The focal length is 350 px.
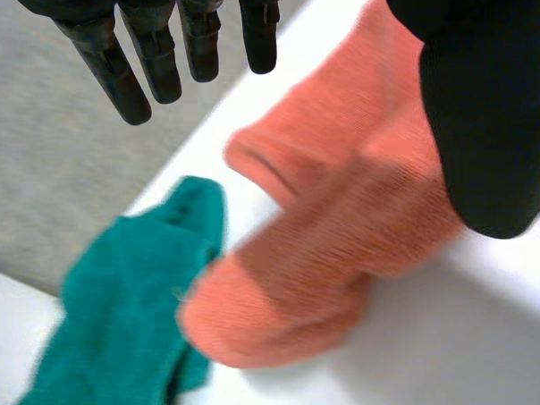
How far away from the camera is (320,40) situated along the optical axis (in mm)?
465

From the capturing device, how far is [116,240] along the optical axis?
13.55 inches

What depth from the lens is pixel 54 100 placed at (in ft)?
1.68

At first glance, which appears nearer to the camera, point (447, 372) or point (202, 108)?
point (447, 372)

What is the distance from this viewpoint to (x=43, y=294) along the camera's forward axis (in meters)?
0.57

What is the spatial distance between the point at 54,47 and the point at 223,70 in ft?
0.82

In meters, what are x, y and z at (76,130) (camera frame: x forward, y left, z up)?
(0.536, 0.298, 0.112)

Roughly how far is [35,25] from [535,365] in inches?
24.49

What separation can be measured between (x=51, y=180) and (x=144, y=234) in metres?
0.32

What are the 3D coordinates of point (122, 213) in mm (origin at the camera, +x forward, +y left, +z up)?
(606, 256, -19)

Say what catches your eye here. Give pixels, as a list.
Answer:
- orange cloth (341, 216)

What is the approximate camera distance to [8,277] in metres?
0.54

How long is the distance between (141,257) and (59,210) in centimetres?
33.4

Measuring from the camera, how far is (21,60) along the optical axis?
0.48m

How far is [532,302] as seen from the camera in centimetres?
14.5

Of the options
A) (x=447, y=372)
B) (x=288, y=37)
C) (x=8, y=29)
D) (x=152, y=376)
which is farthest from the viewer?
(x=288, y=37)

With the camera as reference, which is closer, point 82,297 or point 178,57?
point 82,297

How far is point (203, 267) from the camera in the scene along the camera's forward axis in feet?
0.93
